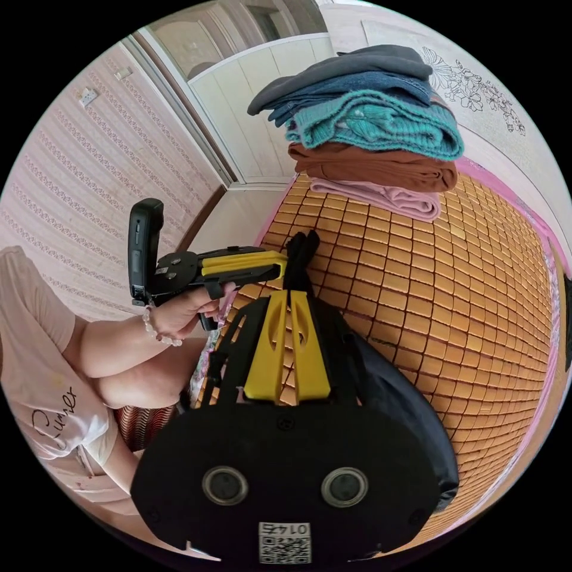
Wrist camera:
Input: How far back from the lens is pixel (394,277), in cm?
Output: Around 20.2 cm.
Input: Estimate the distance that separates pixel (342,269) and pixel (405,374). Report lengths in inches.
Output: Close to 6.5 in.
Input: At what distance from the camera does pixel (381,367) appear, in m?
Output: Looks like 0.169 m.
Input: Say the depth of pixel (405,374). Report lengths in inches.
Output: Roughly 6.4 in.
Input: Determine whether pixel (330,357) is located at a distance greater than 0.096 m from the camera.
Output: no
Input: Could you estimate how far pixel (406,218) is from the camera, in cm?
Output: Looks like 22.0 cm.
